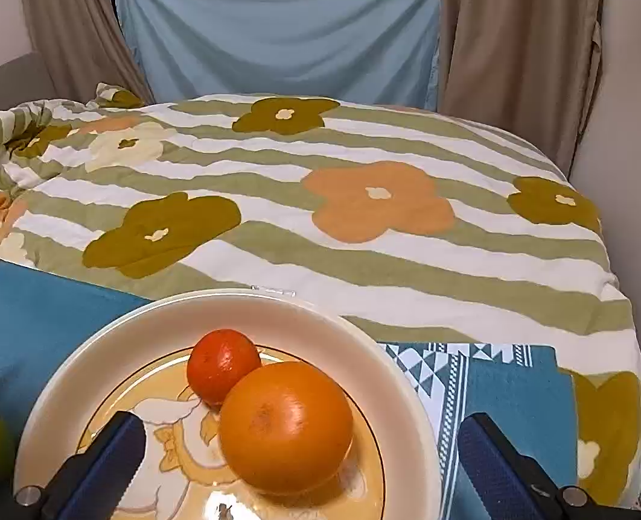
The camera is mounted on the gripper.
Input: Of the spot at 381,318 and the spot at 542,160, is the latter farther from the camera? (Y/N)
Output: Y
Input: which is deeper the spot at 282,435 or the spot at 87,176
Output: spot at 87,176
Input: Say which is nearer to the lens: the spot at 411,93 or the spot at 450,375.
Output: spot at 450,375
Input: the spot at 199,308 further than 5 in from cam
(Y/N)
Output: Y
